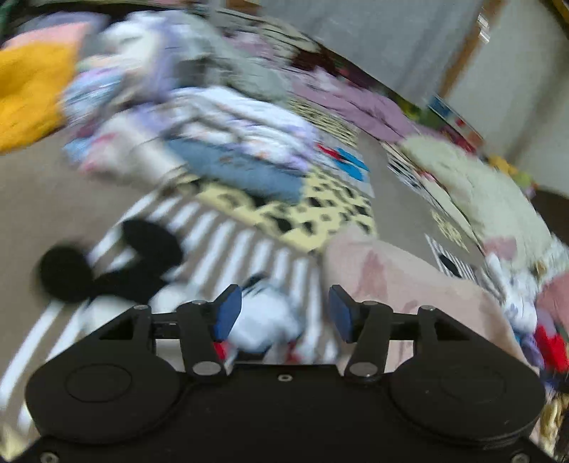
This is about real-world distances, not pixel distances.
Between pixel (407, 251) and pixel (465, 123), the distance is 1.50 m.
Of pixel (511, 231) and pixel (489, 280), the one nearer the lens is pixel (489, 280).
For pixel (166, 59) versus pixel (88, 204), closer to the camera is pixel (88, 204).
